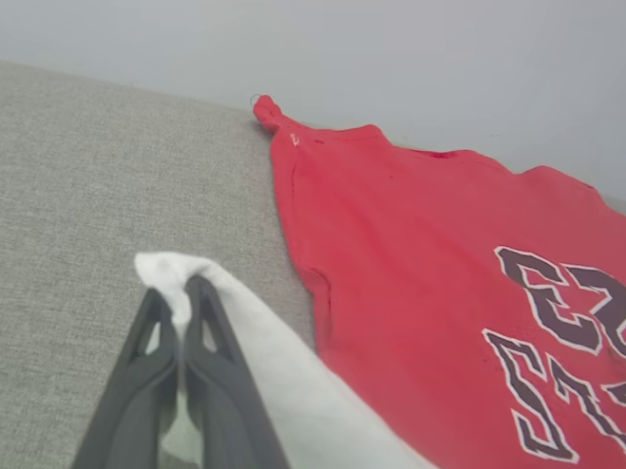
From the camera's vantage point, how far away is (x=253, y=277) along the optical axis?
0.772ft

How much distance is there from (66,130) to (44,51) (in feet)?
1.02

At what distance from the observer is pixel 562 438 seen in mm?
225

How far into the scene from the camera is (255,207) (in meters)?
0.28

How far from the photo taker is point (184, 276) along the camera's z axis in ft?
0.31

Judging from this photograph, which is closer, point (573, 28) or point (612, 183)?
point (573, 28)

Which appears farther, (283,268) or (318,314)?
(283,268)

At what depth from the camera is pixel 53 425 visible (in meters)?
0.14

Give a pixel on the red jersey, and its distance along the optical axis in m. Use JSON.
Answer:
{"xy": [410, 245], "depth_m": 0.303}

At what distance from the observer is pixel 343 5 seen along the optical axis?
0.55 meters

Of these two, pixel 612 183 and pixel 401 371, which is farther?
pixel 612 183

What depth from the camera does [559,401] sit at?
0.796ft

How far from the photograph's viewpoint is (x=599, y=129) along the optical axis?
705mm

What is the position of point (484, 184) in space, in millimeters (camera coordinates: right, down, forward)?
(139, -41, 429)

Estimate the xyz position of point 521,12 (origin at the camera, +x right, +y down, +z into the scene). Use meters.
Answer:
(0.229, -0.250, 0.592)

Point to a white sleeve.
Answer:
(344, 463)

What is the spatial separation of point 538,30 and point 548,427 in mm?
521

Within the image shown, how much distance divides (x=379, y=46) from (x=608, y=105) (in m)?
0.32
